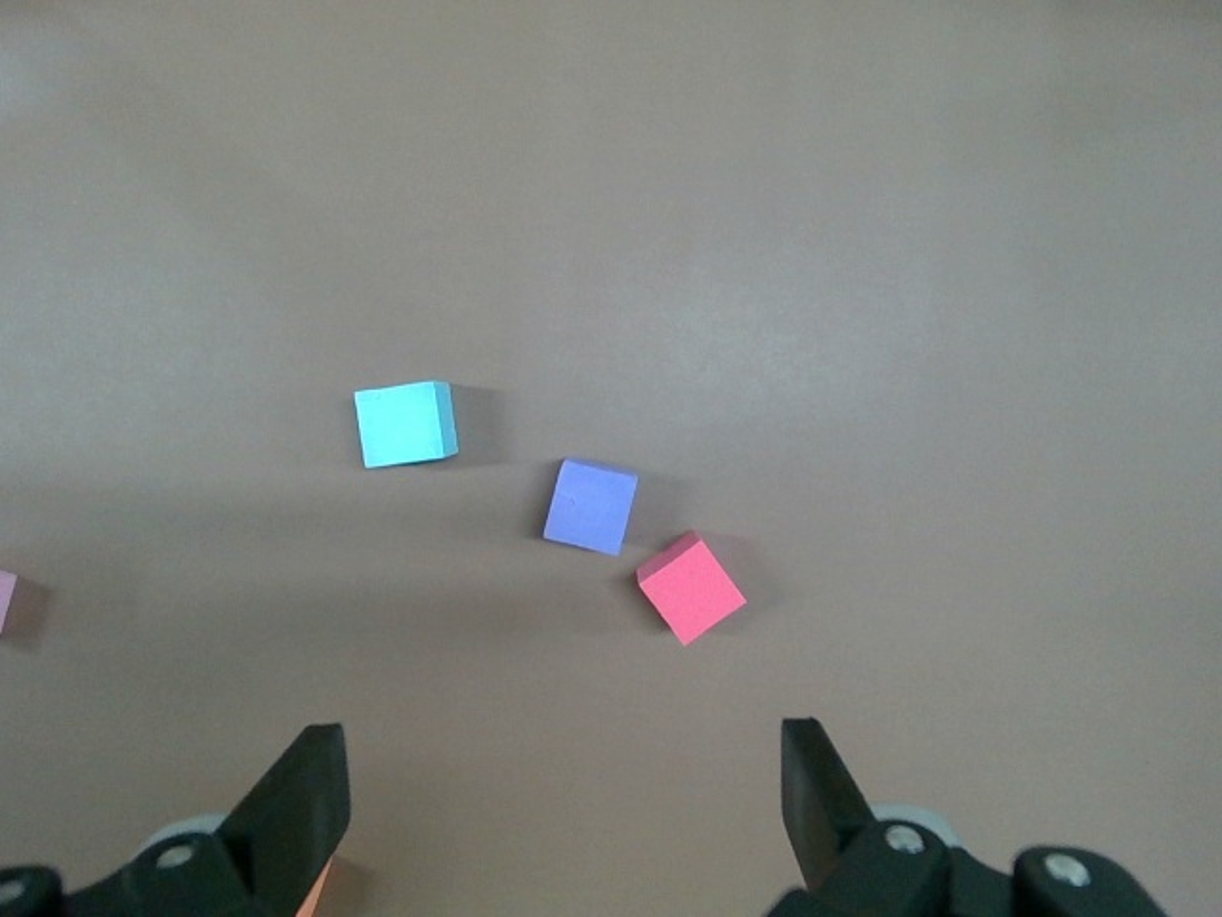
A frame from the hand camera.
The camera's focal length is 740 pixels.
Prompt: what's the real distance the light blue block at (x=405, y=423) to the red cube at (x=688, y=587)
Report lengths in meters. Roughly is fine. Use a full sentence.
Response: distance from the light blue block at (x=405, y=423) to the red cube at (x=688, y=587) is roughly 0.25 metres

Prompt: How far should the jaws open to grab the purple block at (x=590, y=505) in meters? Roughly is fine. Use a full sentence.
Response: The estimated width of the purple block at (x=590, y=505) is 0.06 metres.

Prompt: Need depth of the purple block at (x=590, y=505) from the camera. Report lengths in meters. Roughly is fine. Use a full sentence.
Response: The range from the camera to the purple block at (x=590, y=505) is 0.56 metres.

